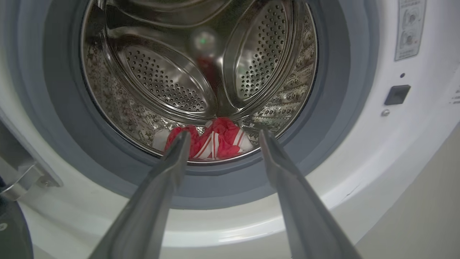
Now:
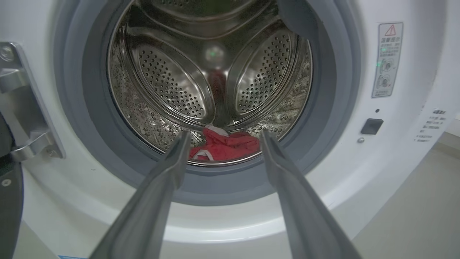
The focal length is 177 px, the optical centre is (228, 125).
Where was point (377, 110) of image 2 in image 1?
[402, 74]
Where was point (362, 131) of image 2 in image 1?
[386, 102]
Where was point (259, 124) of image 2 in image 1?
[265, 108]
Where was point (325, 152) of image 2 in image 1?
[344, 133]
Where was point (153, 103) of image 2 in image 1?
[151, 104]
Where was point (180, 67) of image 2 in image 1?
[171, 62]
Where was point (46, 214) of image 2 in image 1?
[61, 240]
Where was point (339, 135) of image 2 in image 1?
[358, 111]
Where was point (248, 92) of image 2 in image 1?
[248, 75]
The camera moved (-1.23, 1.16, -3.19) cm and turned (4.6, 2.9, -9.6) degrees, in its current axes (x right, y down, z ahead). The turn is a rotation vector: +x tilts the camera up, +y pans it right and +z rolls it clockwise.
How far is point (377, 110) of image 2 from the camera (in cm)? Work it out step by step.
Match in image 1: (402, 74)
Lens distortion: too large to triangulate
Depth by eye ≈ 21.7 cm
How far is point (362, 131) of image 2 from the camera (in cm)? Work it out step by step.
Match in image 1: (386, 102)
Lens distortion: too large to triangulate
Depth by eye ≈ 23.2 cm
